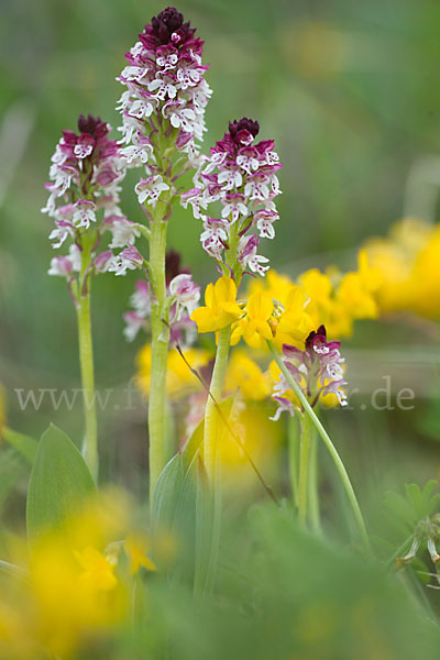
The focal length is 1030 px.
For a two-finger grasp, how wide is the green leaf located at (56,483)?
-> 0.7 inches
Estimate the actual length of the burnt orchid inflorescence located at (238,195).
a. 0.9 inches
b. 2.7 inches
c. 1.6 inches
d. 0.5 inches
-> c
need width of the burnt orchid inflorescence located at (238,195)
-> 1.0 inches
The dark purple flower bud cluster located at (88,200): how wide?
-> 0.9 inches
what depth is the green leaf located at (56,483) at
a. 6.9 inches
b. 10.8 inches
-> b
